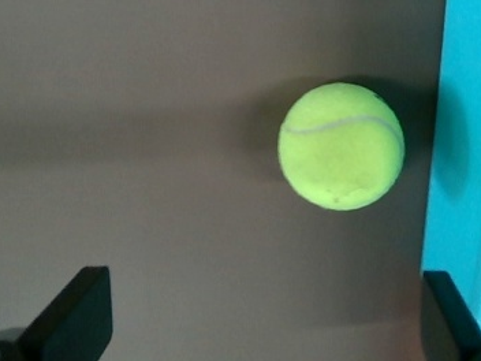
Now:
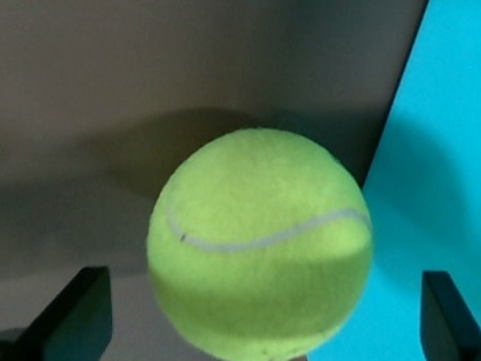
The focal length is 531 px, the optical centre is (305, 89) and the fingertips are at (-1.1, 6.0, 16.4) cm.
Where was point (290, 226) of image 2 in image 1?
[336, 120]
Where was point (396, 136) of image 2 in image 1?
[442, 99]
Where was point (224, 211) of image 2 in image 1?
[305, 114]
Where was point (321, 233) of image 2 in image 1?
[353, 125]
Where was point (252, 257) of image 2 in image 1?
[316, 135]
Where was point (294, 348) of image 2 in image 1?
[345, 189]
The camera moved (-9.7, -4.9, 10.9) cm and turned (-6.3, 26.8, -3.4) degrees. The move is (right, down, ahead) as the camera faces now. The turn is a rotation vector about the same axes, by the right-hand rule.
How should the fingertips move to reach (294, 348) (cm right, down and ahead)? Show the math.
Same point in image 1: (345, 189)
Lens distortion: small
Corrected for the turn = (345, 189) rotated by (6.3, -26.8, 3.4) degrees = (82, 129)
Shift in y = 129 - 348 = -219 px
Pixels from centre = 129 - 89 = 40 px
Depth = (focal length × move down - pixels from centre × move ahead) / shift = (531 × (-4.9) - 40 × 10.9) / (-219) = (-2601.9 - 436) / (-219) = -3037.9 / (-219) = 13.9 cm
Right of the camera = (x - centre x) × depth / focal length = (294 - 305) × 13.9 / 531 = -0.3 cm
Down from the camera = (y - centre y) × depth / focal length = (348 - 89) × 13.9 / 531 = 6.8 cm
Offset = (right, down, depth) - fingertips = (-0.3, 6.8, 13.9) - (-1.1, 6.0, 16.4) = (0.8, 0.8, -2.5) cm
Between the fingers? maybe
